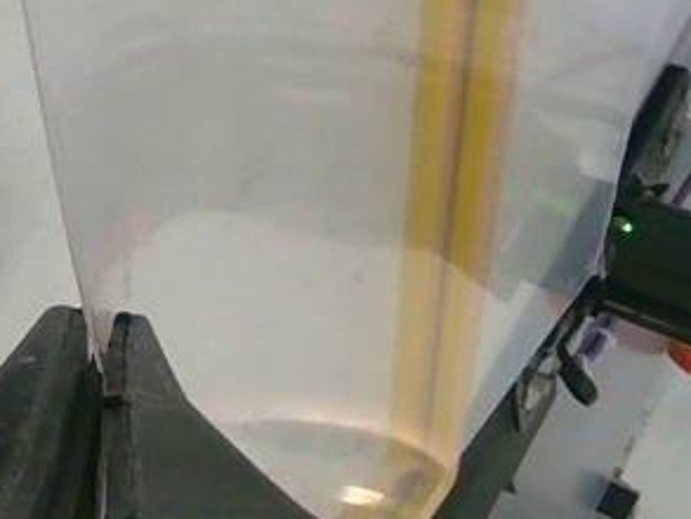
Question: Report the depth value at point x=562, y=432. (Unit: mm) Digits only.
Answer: 657

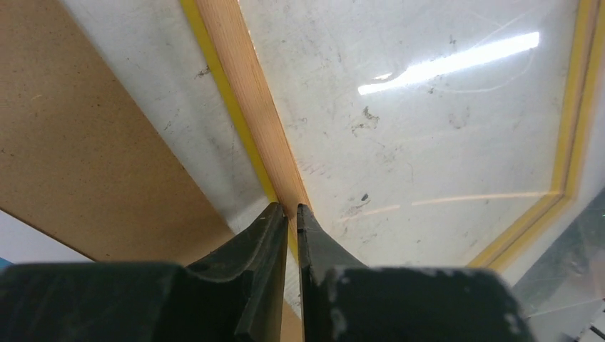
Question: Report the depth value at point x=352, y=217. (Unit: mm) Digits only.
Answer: 207

